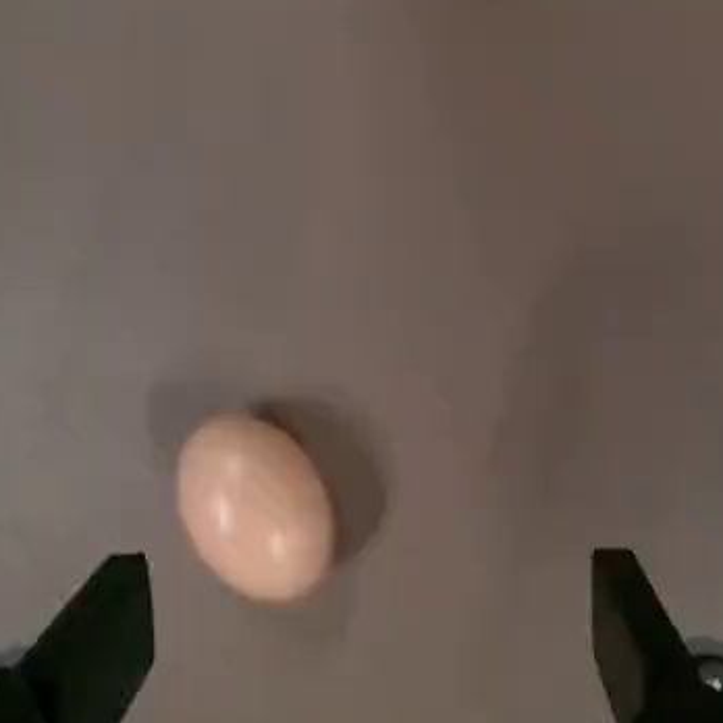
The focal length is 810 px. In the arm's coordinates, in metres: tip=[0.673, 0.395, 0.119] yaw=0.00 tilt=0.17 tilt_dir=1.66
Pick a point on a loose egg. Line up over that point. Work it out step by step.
Loose egg: pixel (254, 507)
Where the gripper would land: (403, 462)
Offset right in the picture ~ -0.043 m
Offset up in the picture ~ -0.008 m
Picture right, in the arm's axes = (cos(yaw), sin(yaw)) = (cos(0.00), sin(0.00)) = (1.000, 0.000)
Picture up, in the arm's axes = (-sin(yaw), cos(yaw)) = (0.000, 1.000)
Move = offset right * picture right + offset up * picture up = -0.043 * (1.000, 0.000) + (-0.008) * (0.000, 1.000) = (-0.043, -0.008) m
Goal = tip + move = (0.673, 0.395) + (-0.043, -0.008) = (0.630, 0.387) m
Distance to move = sqrt((-0.043)**2 + (-0.008)**2) = 0.044 m
Lined up before moving (within 0.02 m)? 0.044 >= 0.02, so no
